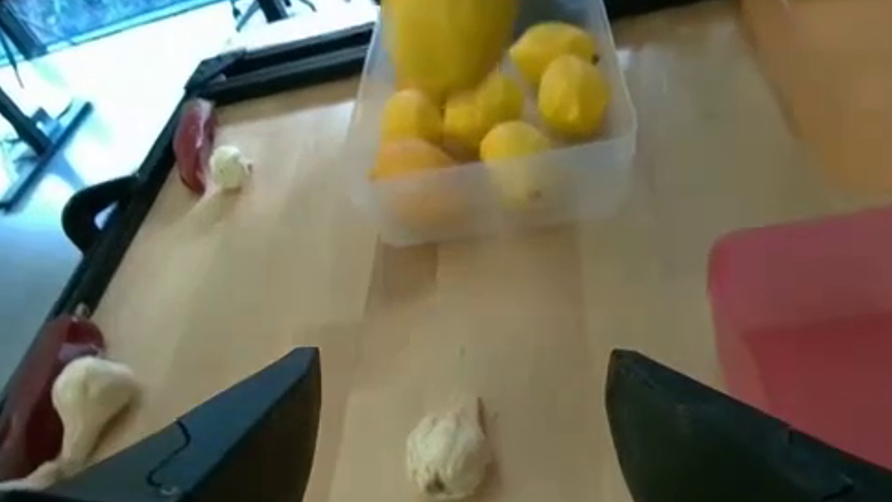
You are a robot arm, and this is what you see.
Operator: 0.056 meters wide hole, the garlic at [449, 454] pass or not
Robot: Yes.
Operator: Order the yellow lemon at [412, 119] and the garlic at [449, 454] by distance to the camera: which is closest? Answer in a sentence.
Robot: The closer one is the garlic.
